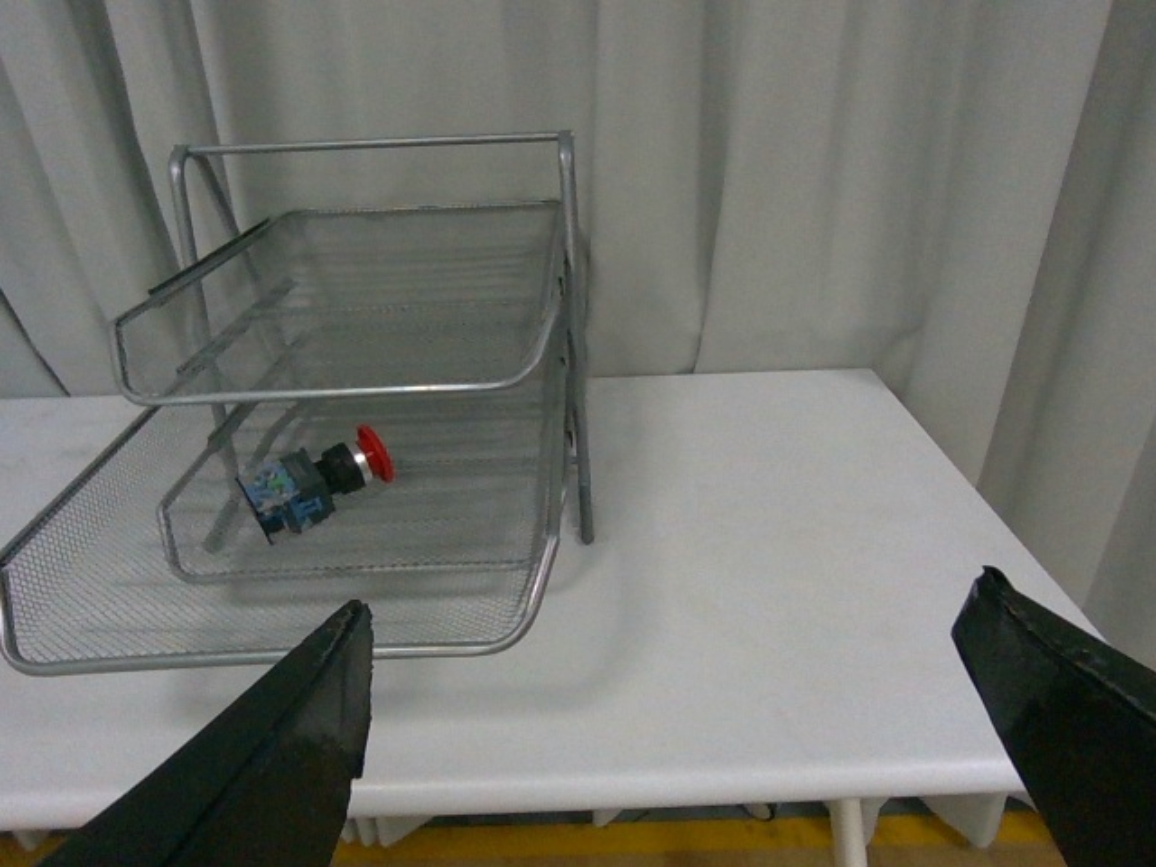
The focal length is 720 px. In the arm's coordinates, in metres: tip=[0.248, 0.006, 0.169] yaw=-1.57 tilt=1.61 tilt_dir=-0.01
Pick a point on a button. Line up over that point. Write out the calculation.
Button: pixel (315, 477)
Going straight down, the gripper lands: below the image
Gap right in the image ≈ -0.157 m
Gap up in the image ≈ 0.263 m
Image right, in the arm's axes = (cos(yaw), sin(yaw)) = (cos(-1.57), sin(-1.57)) = (0.001, -1.000)
Image up, in the arm's axes = (-sin(yaw), cos(yaw)) = (1.000, 0.001)
Move = gap right · image right + gap up · image up = -0.157 · (0.001, -1.000) + 0.263 · (1.000, 0.001) = (0.263, 0.157) m
New position = tip + move = (0.248, 0.006) + (0.263, 0.157) = (0.511, 0.163) m
Distance to move = √(0.263² + 0.157²) = 0.306 m
Lined up to begin with (within 0.02 m)? 0.306 ≥ 0.02, so no
